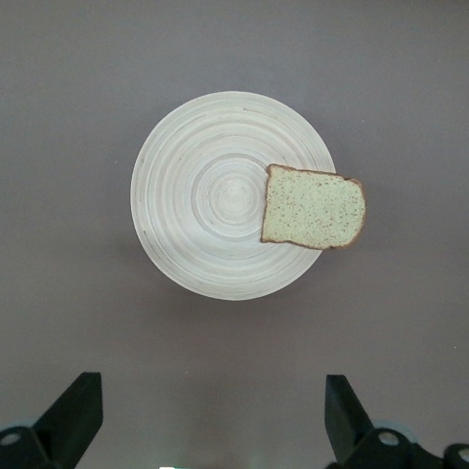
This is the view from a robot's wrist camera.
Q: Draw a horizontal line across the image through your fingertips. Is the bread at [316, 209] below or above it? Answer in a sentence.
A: The bread at [316, 209] appears above the fingertips in the image.
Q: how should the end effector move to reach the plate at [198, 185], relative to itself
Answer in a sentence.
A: Move the gripper 51 millimeters to the left, 106 millimeters up and 412 millimeters forward.
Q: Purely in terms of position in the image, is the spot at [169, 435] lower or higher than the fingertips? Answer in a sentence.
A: In the image, the spot at [169, 435] appears lower than the fingertips.
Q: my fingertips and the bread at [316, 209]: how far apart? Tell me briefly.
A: My estimate: 402 millimeters.
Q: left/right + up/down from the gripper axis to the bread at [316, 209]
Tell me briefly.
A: Go 118 millimeters to the right and 71 millimeters up.
